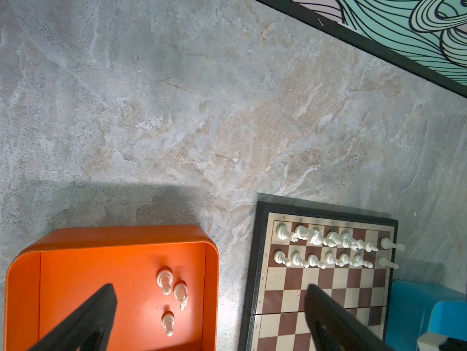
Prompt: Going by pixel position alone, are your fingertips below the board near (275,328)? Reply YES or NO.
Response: NO.

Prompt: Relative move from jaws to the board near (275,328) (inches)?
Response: right by 3.8, down by 8.7 and forward by 4.1

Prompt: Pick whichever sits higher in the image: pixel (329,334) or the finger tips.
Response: The finger tips.

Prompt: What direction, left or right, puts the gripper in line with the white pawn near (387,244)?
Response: right

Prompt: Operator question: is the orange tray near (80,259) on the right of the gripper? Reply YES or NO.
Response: NO.

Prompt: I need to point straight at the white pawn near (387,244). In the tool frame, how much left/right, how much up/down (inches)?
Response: right by 12.3 and down by 6.2

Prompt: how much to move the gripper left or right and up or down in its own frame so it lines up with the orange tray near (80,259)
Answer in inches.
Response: left by 5.7 and down by 3.4

